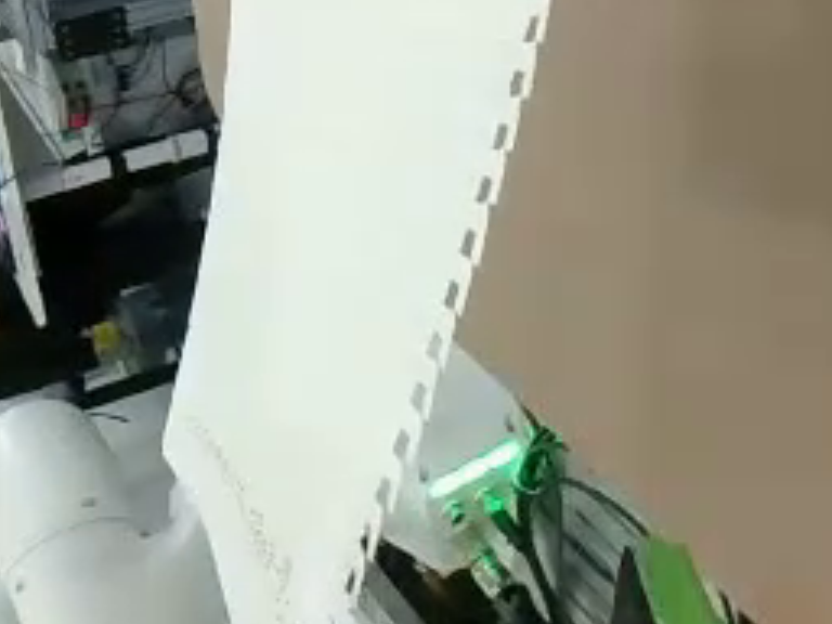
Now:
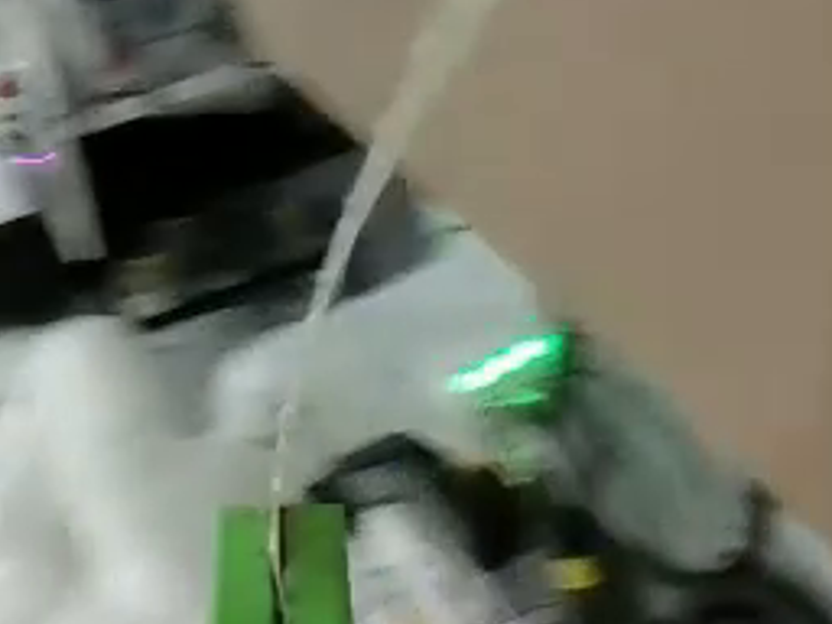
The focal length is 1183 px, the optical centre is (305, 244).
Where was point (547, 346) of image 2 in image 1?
[517, 453]
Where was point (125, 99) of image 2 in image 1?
[84, 162]
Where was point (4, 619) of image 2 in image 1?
out of view
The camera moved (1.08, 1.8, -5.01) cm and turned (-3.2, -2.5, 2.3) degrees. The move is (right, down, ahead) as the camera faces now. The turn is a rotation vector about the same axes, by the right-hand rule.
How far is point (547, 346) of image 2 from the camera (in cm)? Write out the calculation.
Match in image 1: (517, 453)
Lens distortion: small
Without the rotation = (517, 453) rotated by (3.2, 2.5, -2.3) degrees = (576, 377)
Disparity in y = 377 − 346 = 31 px
Pixels from centre = 377 − 244 = 133 px
Depth = (focal length × move down − pixels from centre × move ahead) ÷ disparity = (1183 × 1.8 − 133 × (-5.01)) ÷ 31 = (2129.4 − (-666.33)) ÷ 31 = 2795.73 ÷ 31 = 90.2 cm
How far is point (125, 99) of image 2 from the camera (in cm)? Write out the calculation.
Match in image 1: (84, 162)
Lens distortion: small
Without the rotation = (84, 162) rotated by (3.2, 2.5, -2.3) degrees = (132, 104)
Disparity in x = 132 − 125 = 7 px, too small to triangulate
Depth ≈ 232.5 cm
